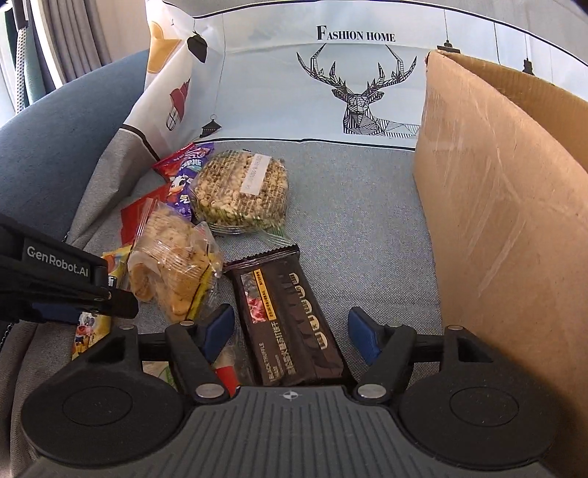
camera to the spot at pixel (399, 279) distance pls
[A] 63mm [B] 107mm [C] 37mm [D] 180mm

[D] 180mm

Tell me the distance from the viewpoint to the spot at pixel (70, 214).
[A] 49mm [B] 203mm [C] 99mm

[B] 203mm

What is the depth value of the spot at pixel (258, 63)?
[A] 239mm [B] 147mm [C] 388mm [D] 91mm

[C] 388mm

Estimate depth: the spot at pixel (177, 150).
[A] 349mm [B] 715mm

[A] 349mm

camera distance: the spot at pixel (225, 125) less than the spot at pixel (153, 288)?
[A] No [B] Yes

[A] No

